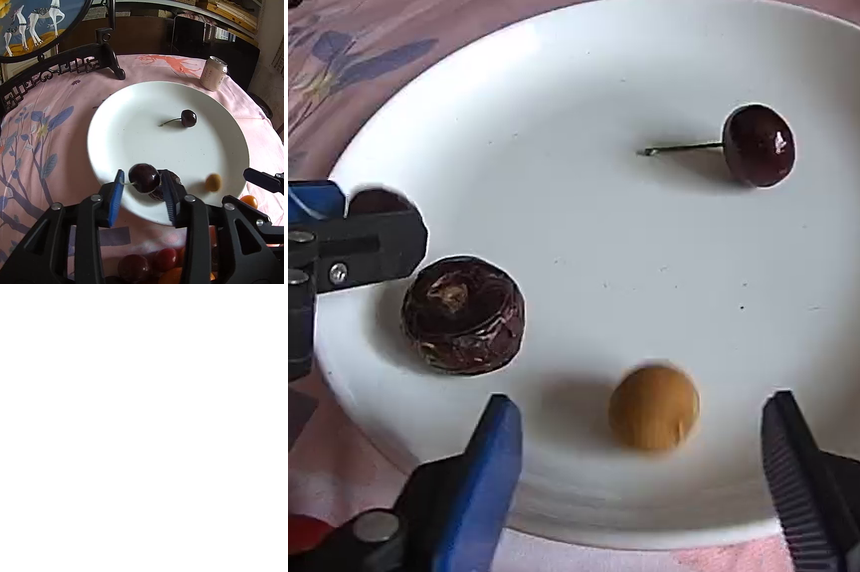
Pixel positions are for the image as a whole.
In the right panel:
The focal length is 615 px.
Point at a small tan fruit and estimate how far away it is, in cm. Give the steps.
Position in the image: (654, 406)
Opposite edges: (608, 408), (700, 408)
Size in the image = 700 - 608 = 92 px
Physical size ≈ 2.5 cm
Depth = focal length × physical size / size in the image = 615 × 2.5 / 92 = 16.7 cm
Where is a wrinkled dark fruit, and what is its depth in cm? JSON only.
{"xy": [462, 315], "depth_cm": 17.9}
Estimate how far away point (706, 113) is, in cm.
26.8
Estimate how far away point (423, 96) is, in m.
0.257
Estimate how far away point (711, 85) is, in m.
0.278
